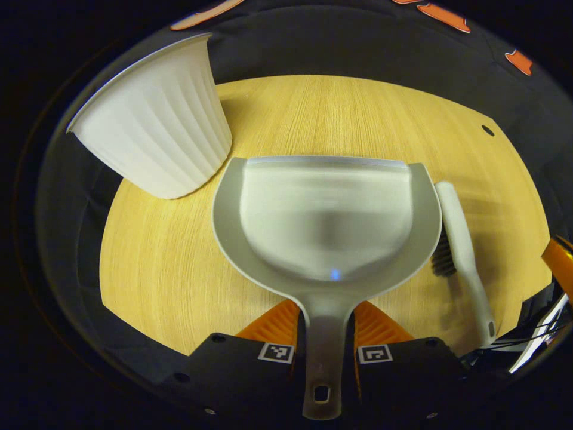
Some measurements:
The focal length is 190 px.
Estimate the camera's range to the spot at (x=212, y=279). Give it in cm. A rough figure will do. 18 cm
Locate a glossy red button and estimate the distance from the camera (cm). no glossy red button visible
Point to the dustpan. (x=327, y=221)
